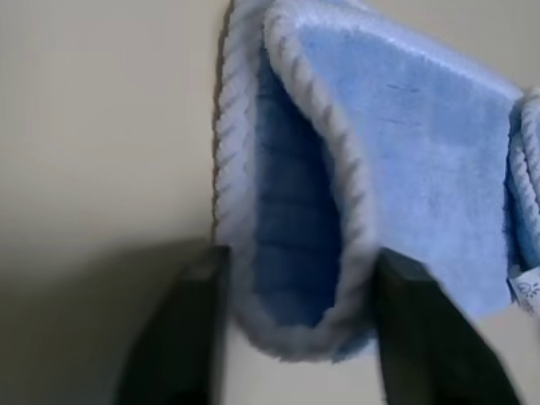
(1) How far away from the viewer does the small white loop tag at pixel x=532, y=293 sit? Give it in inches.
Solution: 9.9 in
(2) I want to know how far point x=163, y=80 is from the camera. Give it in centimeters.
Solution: 12.7 cm
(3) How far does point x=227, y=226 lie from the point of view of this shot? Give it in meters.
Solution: 0.136 m
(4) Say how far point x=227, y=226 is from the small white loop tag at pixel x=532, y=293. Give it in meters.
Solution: 0.181 m
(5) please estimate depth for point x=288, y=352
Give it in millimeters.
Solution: 112 mm
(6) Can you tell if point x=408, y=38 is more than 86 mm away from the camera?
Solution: yes
